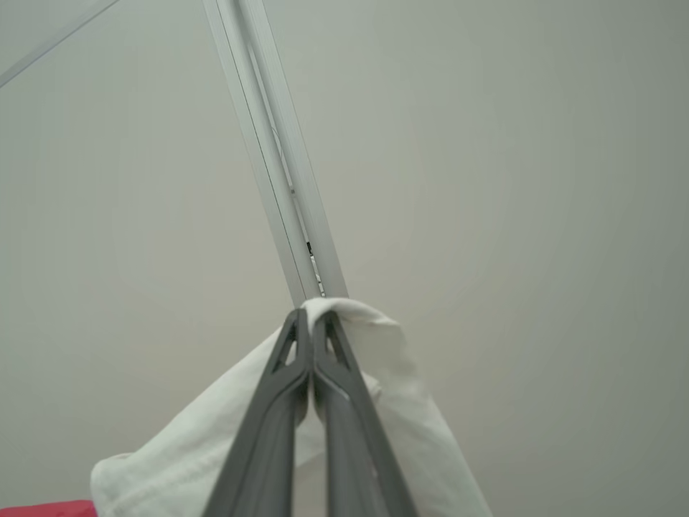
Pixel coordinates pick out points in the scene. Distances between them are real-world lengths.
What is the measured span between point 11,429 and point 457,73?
0.986 m

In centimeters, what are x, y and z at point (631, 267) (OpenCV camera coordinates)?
(28.6, 1.0, 37.6)

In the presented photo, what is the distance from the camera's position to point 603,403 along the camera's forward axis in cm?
38.1

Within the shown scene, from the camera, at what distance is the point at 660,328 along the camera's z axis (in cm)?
36.8

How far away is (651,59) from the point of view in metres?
0.367

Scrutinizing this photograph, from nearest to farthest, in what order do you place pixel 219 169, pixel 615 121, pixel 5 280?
pixel 615 121, pixel 219 169, pixel 5 280

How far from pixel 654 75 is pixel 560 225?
160 millimetres

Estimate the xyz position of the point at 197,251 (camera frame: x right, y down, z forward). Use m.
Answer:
(-0.217, -0.011, 0.504)

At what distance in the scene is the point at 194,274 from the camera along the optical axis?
0.508 meters

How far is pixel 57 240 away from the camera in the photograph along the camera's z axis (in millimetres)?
564

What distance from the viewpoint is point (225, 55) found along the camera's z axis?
0.474 m

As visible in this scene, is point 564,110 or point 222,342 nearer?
point 564,110

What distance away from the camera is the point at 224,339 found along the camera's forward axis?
0.497 metres

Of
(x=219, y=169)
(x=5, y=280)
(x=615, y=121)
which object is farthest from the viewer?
(x=5, y=280)

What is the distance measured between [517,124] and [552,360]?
25.6cm

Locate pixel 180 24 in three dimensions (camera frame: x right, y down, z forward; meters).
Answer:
(-0.228, -0.325, 0.488)

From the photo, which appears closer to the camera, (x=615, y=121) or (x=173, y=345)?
(x=615, y=121)

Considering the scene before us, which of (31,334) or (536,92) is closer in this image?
(536,92)

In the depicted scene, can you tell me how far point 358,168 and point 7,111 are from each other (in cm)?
62.9

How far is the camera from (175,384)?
51.8 cm

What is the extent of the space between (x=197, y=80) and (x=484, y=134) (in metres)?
0.382

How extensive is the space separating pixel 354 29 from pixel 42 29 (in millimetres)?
517

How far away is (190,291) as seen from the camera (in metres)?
0.510
